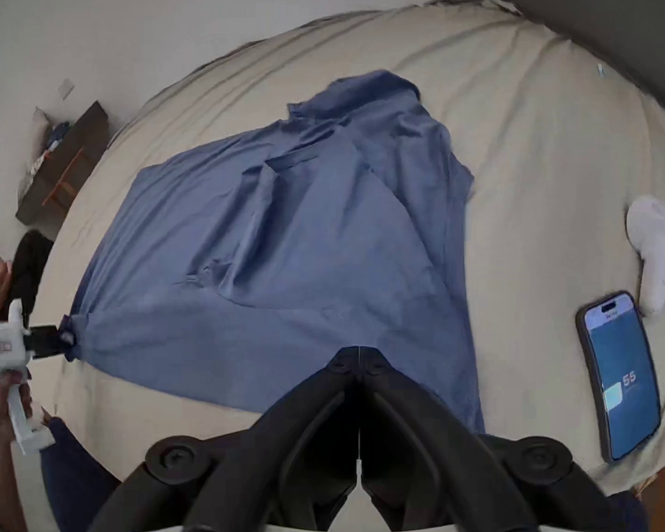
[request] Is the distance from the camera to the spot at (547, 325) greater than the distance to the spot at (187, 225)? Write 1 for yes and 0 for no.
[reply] 0
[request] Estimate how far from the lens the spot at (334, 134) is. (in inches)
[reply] roughly 13.4 inches
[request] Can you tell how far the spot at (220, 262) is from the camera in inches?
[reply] roughly 11.7 inches
